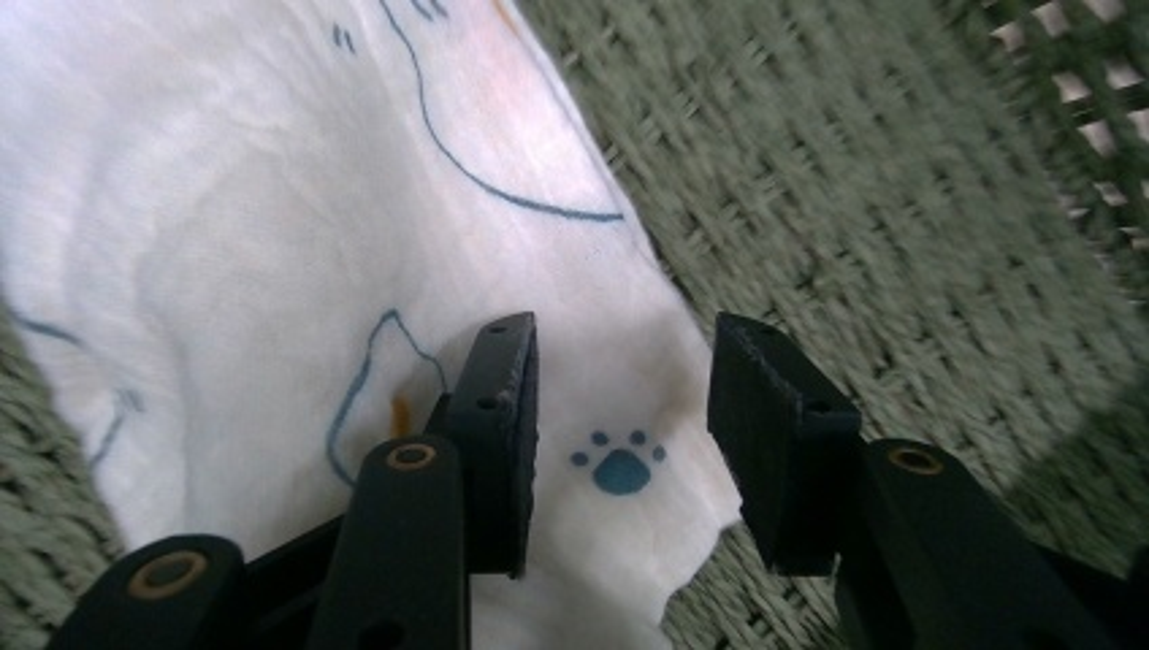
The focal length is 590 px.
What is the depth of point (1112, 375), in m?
0.142
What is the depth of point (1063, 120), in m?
0.128
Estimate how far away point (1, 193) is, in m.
0.113
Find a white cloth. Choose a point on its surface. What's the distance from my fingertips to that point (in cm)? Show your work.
Where the fingertips would meet: at (624, 364), depth ≈ 11.4 cm
White cloth: at (310, 188), depth ≈ 12.0 cm
Ahead = object depth − fingertip depth = 12.0 − 11.4 = 0.6 cm
Right of the fingertips ≈ -6.4 cm
Down from the fingertips ≈ -3.6 cm
Total distance = √(ahead² + right² + down²) = √(0.6² + (-6.4)² + (-3.6)²) = 7.4 cm
